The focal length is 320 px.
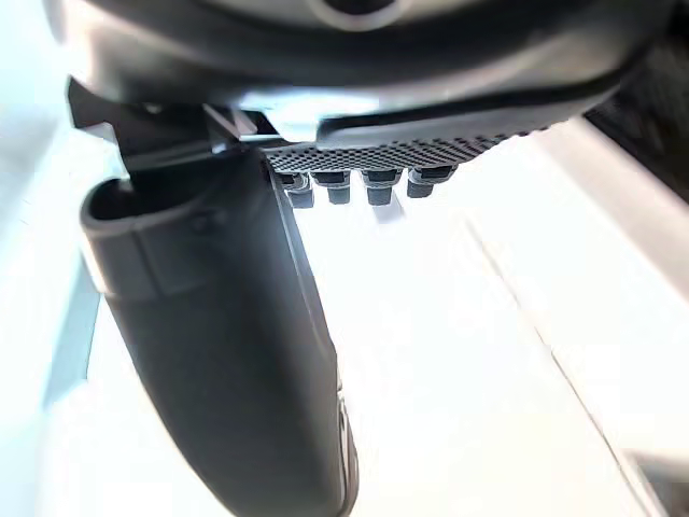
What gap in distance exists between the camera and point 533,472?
0.601 m

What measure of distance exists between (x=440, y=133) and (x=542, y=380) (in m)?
0.758

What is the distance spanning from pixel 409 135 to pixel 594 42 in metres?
0.029

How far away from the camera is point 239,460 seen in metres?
0.061

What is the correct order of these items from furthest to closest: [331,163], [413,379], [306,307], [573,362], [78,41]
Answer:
[413,379] → [573,362] → [331,163] → [306,307] → [78,41]

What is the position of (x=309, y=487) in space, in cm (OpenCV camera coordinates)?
(-0.9, 4.8, 6.8)

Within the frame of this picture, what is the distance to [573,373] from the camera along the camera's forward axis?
554 mm

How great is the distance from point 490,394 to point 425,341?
7.16 inches

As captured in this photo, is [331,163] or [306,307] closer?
[306,307]

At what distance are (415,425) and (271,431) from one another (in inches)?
30.21

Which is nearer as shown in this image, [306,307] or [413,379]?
[306,307]

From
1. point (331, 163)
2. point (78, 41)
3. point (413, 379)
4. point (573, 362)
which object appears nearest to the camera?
point (78, 41)

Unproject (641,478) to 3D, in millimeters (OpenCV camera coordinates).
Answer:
(412, 308, 444)

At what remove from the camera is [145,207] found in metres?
0.049

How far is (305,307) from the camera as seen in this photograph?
0.210 ft

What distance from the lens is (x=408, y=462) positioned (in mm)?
701

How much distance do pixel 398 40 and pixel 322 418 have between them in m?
0.068

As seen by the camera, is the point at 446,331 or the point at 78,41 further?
the point at 446,331

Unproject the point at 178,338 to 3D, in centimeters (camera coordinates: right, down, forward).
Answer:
(-2.7, 1.2, 5.1)

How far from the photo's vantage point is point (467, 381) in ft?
2.376

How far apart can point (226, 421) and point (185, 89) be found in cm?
5.4

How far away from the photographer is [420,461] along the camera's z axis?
0.692 metres

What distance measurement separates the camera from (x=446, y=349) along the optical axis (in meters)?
0.778
